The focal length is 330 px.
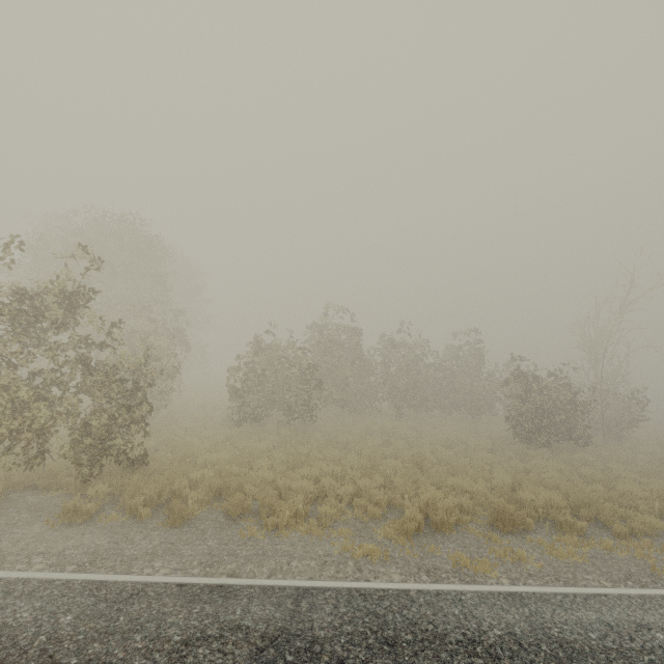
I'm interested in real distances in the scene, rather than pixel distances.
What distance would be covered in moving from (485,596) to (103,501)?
27.3ft

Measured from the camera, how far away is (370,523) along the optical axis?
25.8 ft

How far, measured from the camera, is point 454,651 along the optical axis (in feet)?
13.6

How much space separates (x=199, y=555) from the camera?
6078 mm

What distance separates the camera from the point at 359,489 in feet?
31.8

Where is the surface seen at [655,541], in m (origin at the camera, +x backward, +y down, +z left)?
(-8.11, 5.11, -7.89)

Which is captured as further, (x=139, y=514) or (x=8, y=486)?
(x=8, y=486)

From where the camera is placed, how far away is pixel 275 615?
14.8 feet

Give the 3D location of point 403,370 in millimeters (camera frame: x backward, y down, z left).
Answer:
(-24828, 2910, -5315)

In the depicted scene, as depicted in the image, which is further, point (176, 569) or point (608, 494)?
point (608, 494)

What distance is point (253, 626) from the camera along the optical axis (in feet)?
14.1

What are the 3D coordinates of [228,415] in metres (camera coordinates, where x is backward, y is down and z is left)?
(-16.31, 4.10, 5.07)

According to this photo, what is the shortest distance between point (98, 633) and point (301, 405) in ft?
43.1

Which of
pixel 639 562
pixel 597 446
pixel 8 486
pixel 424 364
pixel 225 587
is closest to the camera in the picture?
pixel 225 587

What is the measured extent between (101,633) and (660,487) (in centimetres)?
1593

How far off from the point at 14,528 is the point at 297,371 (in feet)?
38.4

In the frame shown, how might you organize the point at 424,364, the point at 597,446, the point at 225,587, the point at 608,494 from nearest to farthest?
the point at 225,587 < the point at 608,494 < the point at 597,446 < the point at 424,364

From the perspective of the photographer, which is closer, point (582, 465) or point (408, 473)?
point (408, 473)

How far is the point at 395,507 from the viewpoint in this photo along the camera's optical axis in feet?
29.5

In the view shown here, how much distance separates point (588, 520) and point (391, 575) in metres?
6.68

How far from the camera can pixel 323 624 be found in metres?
4.43

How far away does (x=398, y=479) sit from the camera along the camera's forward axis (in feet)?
32.4
